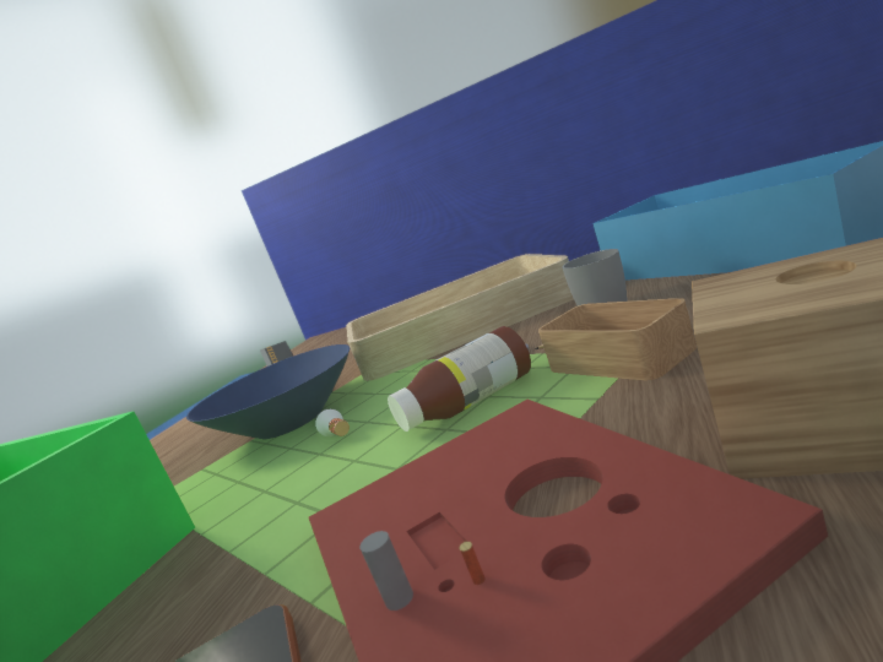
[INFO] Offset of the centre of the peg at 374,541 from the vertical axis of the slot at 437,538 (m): 0.036 m
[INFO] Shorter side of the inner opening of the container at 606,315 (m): 0.055 m
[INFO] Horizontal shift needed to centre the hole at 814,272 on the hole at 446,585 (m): 0.204 m
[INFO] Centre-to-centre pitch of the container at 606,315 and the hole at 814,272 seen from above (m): 0.165 m
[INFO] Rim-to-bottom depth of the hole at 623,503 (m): 0.008 m
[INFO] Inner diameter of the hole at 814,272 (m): 0.030 m
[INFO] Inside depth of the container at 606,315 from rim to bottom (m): 0.034 m
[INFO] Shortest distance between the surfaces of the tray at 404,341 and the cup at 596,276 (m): 0.065 m
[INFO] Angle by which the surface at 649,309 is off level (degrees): 90°
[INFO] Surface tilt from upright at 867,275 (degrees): 90°
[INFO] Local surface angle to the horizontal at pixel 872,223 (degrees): 90°
